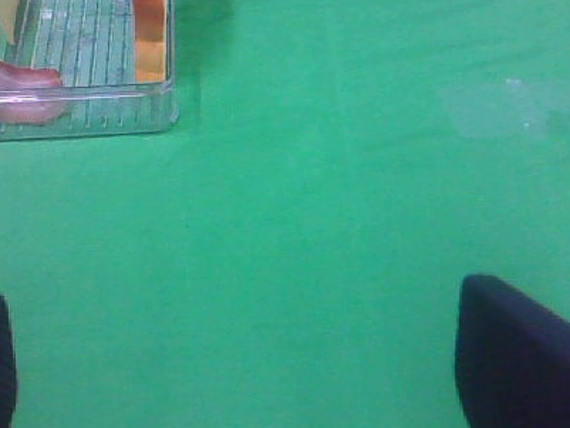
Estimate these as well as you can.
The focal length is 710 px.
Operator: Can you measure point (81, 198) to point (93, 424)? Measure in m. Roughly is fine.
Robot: Looks like 0.13 m.
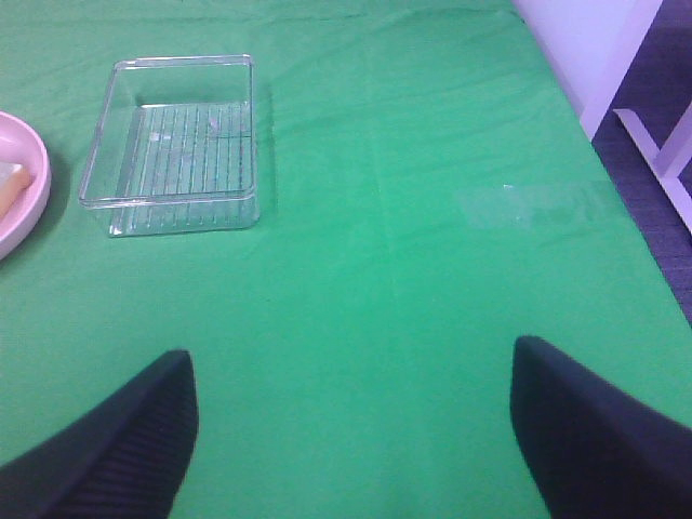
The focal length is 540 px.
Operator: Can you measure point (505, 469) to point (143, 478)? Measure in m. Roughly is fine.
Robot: Looks like 0.30 m.
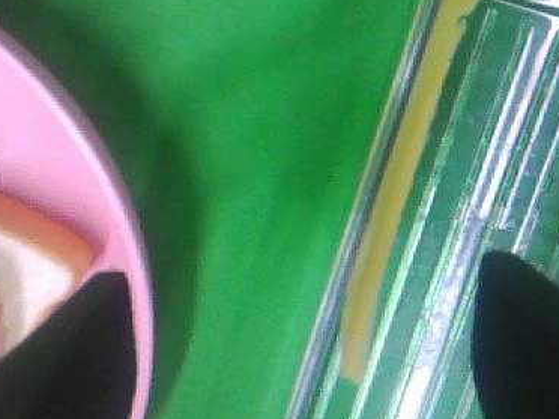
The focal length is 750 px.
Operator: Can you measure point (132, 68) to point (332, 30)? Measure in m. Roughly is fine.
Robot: Looks like 0.06 m.
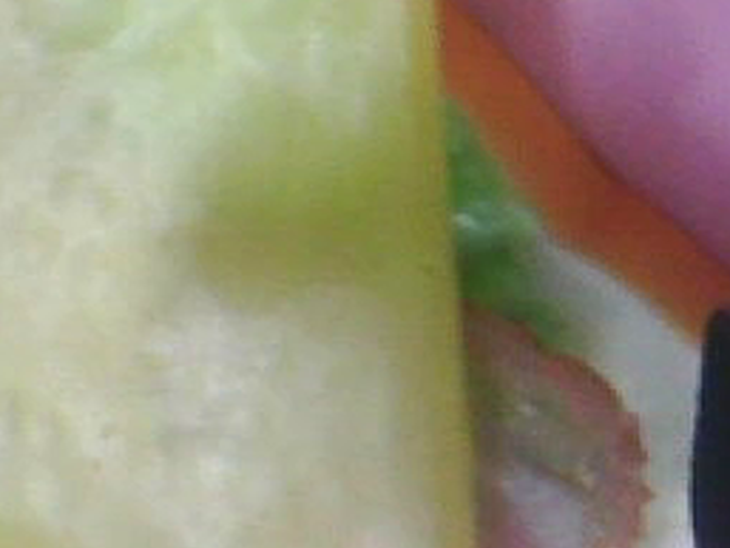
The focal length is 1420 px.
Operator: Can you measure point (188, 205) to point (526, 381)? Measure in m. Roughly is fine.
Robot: Looks like 0.04 m.
